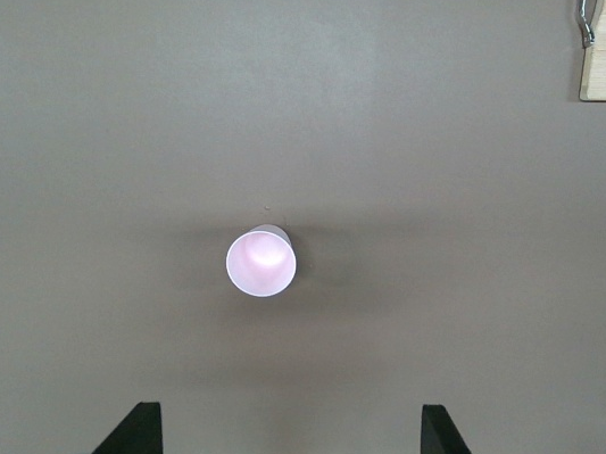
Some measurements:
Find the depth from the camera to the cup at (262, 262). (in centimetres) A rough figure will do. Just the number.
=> 56
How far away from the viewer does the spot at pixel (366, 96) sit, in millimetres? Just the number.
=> 521
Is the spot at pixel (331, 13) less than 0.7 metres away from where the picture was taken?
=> yep
